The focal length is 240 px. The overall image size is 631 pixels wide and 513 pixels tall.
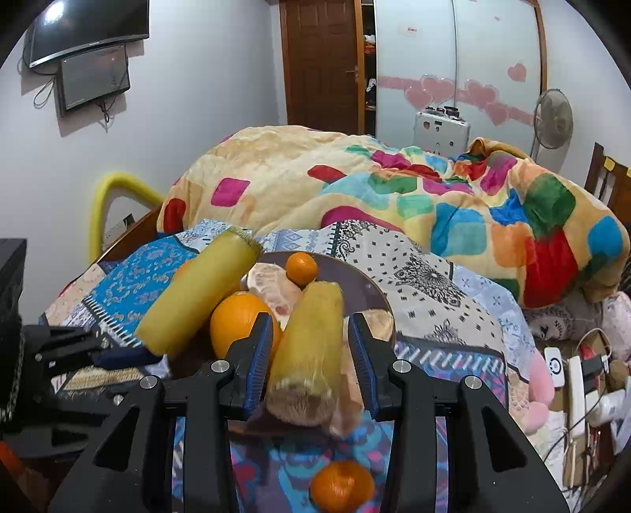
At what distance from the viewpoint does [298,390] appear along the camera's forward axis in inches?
3.95

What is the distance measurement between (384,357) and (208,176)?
66.9 centimetres

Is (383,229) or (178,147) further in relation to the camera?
(178,147)

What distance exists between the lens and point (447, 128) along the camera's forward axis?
3.806ft

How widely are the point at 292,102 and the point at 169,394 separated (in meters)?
2.82

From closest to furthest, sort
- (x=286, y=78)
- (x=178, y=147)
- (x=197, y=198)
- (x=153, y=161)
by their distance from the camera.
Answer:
(x=197, y=198), (x=153, y=161), (x=178, y=147), (x=286, y=78)

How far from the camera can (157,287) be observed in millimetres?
262

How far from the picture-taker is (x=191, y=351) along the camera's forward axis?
0.18 meters

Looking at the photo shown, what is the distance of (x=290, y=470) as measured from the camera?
11.7cm

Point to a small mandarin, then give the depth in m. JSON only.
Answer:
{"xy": [302, 268], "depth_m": 0.234}

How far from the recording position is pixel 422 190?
1.645 ft

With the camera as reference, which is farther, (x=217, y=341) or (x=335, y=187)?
(x=335, y=187)

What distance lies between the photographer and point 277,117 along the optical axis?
238.1 cm

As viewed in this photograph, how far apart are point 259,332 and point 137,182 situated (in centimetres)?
138.0

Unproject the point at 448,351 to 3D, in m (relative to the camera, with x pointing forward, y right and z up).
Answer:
(0.176, 0.122, -0.077)

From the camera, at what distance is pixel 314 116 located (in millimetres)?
2285

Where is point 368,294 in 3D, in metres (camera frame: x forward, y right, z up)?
(0.217, 0.055, -0.030)

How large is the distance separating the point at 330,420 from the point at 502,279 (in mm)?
397
